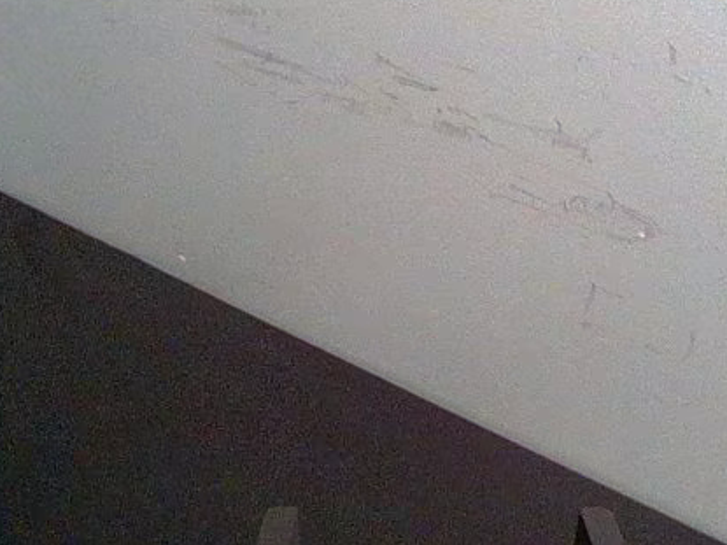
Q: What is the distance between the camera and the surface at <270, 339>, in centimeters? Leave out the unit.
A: 44.4
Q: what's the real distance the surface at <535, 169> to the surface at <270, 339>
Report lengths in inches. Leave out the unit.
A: 7.6
